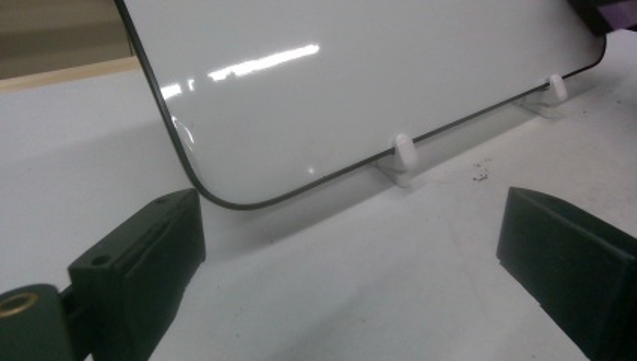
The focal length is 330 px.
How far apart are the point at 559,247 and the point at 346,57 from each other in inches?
5.95

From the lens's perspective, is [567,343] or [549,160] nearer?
[567,343]

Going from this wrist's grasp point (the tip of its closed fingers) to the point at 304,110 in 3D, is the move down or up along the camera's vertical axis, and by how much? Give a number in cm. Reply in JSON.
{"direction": "up", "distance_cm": 4.6}

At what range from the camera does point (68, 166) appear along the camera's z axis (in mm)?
229

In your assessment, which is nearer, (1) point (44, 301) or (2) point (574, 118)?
(1) point (44, 301)

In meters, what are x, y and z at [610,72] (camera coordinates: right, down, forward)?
(0.315, -0.116, 0.349)

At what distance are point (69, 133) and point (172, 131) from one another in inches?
6.48

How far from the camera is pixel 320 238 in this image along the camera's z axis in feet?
0.616

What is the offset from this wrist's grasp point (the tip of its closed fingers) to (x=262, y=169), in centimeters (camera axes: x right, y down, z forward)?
(-3.9, -1.3, 5.7)

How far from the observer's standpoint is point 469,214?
203mm

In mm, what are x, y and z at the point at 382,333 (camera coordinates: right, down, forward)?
(29, 71, 151)

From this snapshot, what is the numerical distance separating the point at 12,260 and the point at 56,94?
191mm

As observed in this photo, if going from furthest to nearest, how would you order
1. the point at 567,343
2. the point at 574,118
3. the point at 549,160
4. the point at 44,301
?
the point at 574,118 > the point at 549,160 > the point at 567,343 > the point at 44,301

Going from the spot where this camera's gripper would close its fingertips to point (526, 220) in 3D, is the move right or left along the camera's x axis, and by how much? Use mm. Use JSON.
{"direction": "right", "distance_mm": 44}

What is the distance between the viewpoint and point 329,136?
0.609 ft

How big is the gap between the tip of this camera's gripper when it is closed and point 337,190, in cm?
10.2

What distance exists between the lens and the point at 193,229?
85mm

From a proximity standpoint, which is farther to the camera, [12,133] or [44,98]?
[44,98]

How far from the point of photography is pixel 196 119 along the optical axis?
158 mm

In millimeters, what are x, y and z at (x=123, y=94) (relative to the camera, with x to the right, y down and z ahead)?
(-181, -80, 301)

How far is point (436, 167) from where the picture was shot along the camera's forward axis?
234mm

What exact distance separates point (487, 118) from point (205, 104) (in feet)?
0.777

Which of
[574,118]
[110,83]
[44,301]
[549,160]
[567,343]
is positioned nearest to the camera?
[44,301]

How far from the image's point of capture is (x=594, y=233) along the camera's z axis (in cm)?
6.7

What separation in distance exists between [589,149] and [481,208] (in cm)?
12.5

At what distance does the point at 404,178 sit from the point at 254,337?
5.14 inches

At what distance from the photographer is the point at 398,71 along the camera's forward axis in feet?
0.677
